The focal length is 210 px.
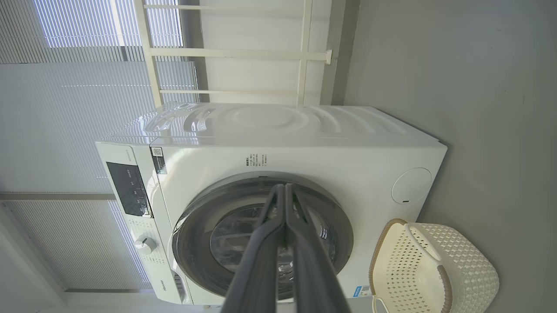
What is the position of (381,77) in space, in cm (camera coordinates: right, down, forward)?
(38.9, -29.4, 79.9)

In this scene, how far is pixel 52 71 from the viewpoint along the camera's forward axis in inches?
44.36

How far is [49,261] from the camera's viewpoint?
172.2 cm

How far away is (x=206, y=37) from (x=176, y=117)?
2.392 feet

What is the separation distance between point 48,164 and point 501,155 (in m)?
2.143

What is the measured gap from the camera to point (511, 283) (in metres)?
0.364

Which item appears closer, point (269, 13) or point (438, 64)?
point (438, 64)

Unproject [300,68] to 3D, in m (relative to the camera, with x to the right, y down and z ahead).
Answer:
(0.118, -0.464, 1.137)

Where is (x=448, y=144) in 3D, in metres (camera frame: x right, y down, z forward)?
(0.410, -0.029, 0.508)

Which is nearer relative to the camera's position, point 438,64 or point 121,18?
point 438,64

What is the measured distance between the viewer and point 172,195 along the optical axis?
1.485 feet

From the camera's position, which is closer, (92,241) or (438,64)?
(438,64)

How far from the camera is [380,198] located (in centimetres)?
49.8

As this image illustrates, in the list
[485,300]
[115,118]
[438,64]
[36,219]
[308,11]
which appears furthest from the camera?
[36,219]

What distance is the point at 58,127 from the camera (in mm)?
1256

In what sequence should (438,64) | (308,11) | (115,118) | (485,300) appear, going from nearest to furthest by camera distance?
1. (485,300)
2. (438,64)
3. (308,11)
4. (115,118)

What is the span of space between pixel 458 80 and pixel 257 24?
914 millimetres

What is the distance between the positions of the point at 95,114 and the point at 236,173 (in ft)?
4.309

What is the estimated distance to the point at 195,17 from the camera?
1.024 meters

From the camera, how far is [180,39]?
1.054 metres

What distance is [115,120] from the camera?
127.2 cm

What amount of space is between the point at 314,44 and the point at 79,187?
1774mm

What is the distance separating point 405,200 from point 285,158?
1.019ft
